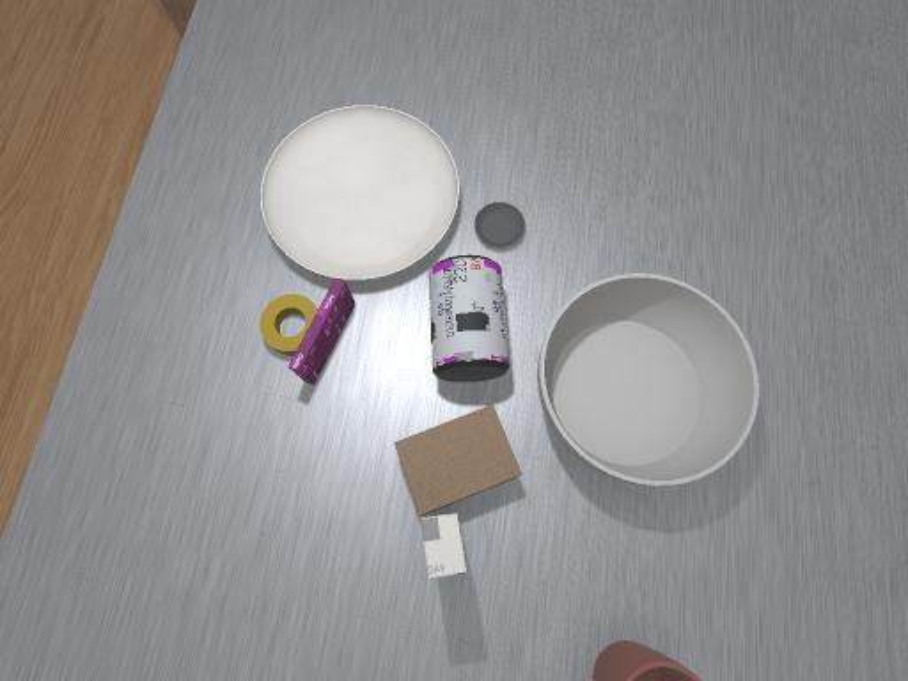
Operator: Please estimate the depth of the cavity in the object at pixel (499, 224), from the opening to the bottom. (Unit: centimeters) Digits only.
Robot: 0.7
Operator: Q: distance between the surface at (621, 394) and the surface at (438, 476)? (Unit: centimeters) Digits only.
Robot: 20.2
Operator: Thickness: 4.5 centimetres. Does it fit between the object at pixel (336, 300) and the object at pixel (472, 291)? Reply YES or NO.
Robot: YES
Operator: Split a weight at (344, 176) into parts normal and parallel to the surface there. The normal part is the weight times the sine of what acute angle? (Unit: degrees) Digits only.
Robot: 90
